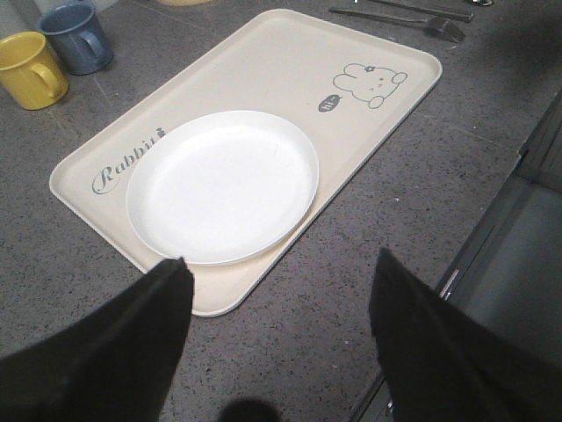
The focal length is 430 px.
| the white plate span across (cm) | 18.2 |
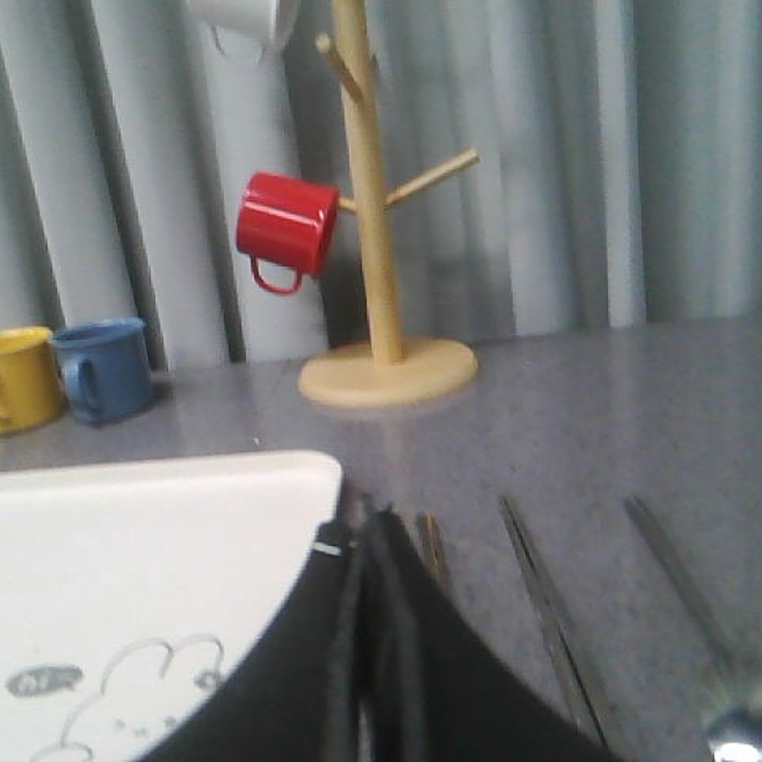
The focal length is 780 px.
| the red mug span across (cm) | 7.1 |
